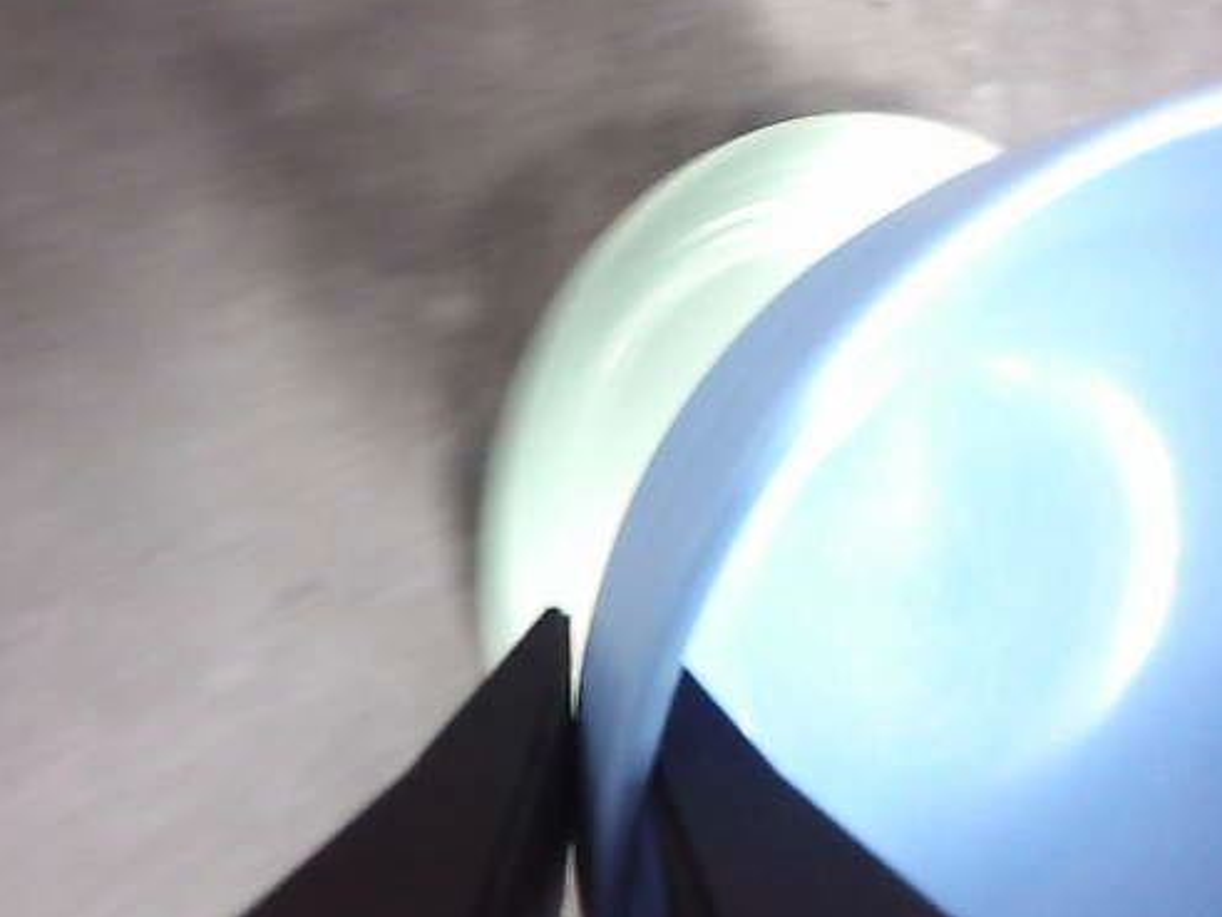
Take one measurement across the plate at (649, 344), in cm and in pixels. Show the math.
Physical span ~ 15.0 cm
Edge pixels: (476, 599), (862, 112)
Span in pixels = sqrt((862 - 476)**2 + (599 - 112)**2) = 621 px
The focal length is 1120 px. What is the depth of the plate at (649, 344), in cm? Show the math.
Depth = focal length * physical span / span in pixels = 1120 * 15.0 / 621 = 27.1 cm
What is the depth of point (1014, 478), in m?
0.163
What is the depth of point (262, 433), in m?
0.240
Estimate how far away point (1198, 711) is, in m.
0.162
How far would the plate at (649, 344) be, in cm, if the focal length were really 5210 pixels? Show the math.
Depth = focal length * physical span / span in pixels = 5210 * 15.0 / 621 = 125.8 cm
